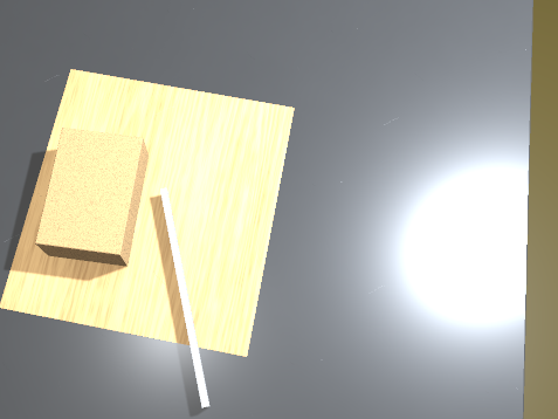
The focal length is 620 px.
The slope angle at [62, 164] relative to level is 0°.
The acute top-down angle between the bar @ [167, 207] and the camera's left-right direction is 77°.
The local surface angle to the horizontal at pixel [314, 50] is 0°.
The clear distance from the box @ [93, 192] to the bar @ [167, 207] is 2.5 cm.
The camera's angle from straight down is 20°.
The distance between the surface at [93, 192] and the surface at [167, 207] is 9.0 cm.
